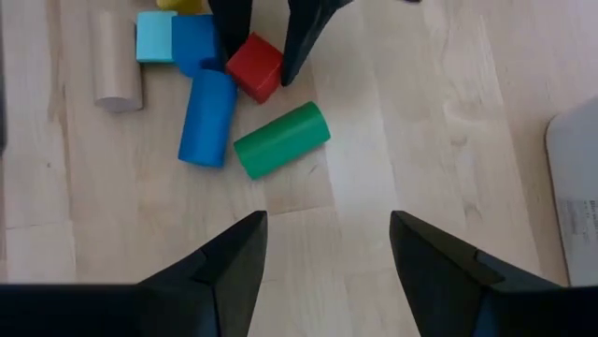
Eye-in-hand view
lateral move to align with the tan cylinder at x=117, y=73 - left: 13 centimetres
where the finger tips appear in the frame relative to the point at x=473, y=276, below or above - above
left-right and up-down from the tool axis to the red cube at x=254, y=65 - left: 4 centimetres, up: 5 centimetres
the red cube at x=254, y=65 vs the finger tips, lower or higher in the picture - higher
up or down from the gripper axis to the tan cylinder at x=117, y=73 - up
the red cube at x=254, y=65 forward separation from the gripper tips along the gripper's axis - 12 centimetres
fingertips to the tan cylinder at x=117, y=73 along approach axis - 12 centimetres
